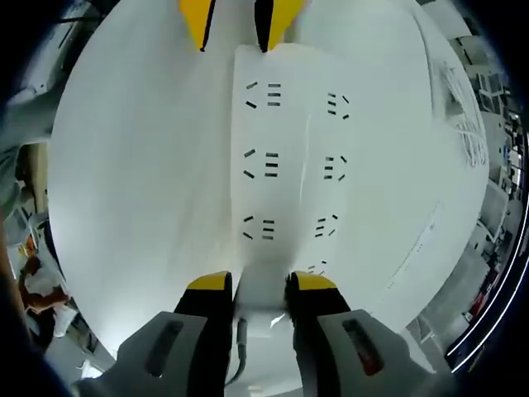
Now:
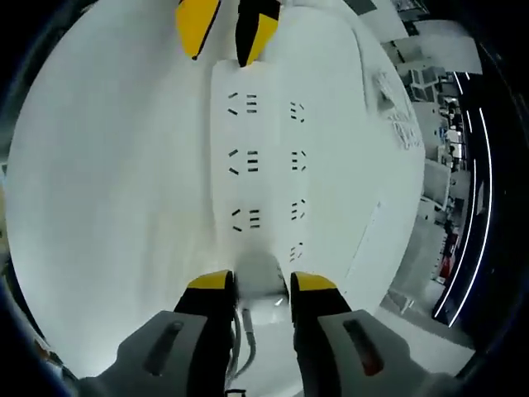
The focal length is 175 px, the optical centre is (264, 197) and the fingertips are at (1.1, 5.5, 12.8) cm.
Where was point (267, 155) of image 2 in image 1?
[289, 158]
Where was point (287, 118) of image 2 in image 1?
[321, 113]
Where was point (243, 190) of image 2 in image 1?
[258, 196]
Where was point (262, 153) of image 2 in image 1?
[283, 156]
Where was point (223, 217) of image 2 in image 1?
[237, 222]
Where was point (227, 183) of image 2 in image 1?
[242, 186]
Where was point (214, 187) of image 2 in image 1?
[232, 188]
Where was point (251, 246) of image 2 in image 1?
[261, 258]
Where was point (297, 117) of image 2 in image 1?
[338, 113]
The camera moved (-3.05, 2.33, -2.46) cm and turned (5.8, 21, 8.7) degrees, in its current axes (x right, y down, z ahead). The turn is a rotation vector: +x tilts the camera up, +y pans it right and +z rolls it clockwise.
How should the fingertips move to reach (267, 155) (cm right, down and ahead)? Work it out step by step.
Match in image 1: (289, 158)
Lens distortion: small
Corrected for the turn = (289, 158) rotated by (-5.8, -21, -8.7) degrees = (219, 177)
Disparity in x = 219 - 267 = -48 px
Pixels from centre = 219 - 264 = -45 px
Depth = (focal length * move right - pixels from centre * move ahead) / disparity = (175 * (-3.05) - (-45) * (-2.46)) / (-48) = (-533.75 - 110.7) / (-48) = -644.45 / (-48) = 13.4 cm
Right of the camera = (x - centre x) * depth / focal length = (267 - 264) * 13.4 / 175 = 0.2 cm
Down from the camera = (y - centre y) * depth / focal length = (155 - 197) * 13.4 / 175 = -3.2 cm
From the fingertips = (right, down, depth) - fingertips = (0.2, -3.2, 13.4) - (1.1, 5.5, 12.8) = (-0.9, -8.7, 0.6) cm
Is that point where the fingertips would close? no
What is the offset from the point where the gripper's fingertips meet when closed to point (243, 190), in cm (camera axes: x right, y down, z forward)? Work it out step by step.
Match in image 1: (258, 196)
Lens distortion: small
Corrected for the turn = (258, 196) rotated by (-5.8, -21, -8.7) degrees = (191, 221)
Disparity in x = 191 - 243 = -52 px
Pixels from centre = 191 - 264 = -73 px
Depth = (focal length * move right - pixels from centre * move ahead) / disparity = (175 * (-3.05) - (-73) * (-2.46)) / (-52) = (-533.75 - 179.58) / (-52) = -713.33 / (-52) = 13.7 cm
Right of the camera = (x - centre x) * depth / focal length = (243 - 264) * 13.7 / 175 = -1.6 cm
Down from the camera = (y - centre y) * depth / focal length = (190 - 197) * 13.7 / 175 = -0.5 cm
From the fingertips = (right, down, depth) - fingertips = (-1.6, -0.5, 13.7) - (1.1, 5.5, 12.8) = (-2.7, -6.0, 0.9) cm
Is that point where the fingertips would close? no
